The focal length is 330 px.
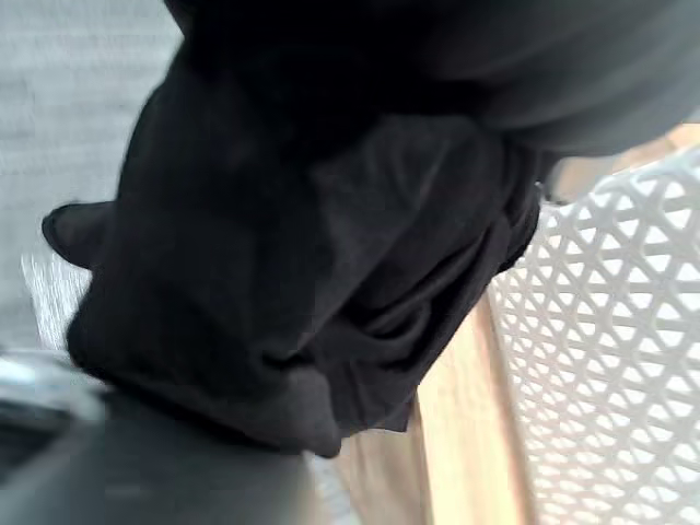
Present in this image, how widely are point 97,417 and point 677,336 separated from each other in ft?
0.638

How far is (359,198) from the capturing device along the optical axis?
0.195 feet

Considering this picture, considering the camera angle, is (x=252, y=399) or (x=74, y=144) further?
(x=74, y=144)

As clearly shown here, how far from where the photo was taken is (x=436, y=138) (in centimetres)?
6.1

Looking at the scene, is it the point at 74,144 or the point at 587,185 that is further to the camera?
the point at 74,144

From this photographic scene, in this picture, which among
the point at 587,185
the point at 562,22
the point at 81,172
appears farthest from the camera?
the point at 81,172

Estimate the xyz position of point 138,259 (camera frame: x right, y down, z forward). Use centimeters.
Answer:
(-4.2, -0.2, 6.2)

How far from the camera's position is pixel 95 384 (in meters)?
0.064

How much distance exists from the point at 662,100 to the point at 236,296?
0.086m

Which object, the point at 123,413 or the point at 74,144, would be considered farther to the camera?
the point at 74,144

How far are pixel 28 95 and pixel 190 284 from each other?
2.947 ft

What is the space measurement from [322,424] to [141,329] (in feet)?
0.136

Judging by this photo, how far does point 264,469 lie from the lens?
0.212ft

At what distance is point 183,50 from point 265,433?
71 mm

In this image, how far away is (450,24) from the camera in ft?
0.162

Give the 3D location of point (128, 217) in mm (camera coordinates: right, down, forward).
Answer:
(-43, -10, 62)

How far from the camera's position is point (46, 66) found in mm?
649

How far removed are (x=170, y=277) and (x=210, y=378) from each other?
0.021 metres

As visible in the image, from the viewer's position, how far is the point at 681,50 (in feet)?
0.174

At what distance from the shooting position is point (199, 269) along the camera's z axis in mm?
61

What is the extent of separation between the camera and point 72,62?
66.4 cm

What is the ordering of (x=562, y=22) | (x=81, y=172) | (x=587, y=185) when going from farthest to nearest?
(x=81, y=172)
(x=587, y=185)
(x=562, y=22)

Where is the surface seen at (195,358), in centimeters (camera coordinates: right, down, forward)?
(-3.1, 1.6, 6.3)
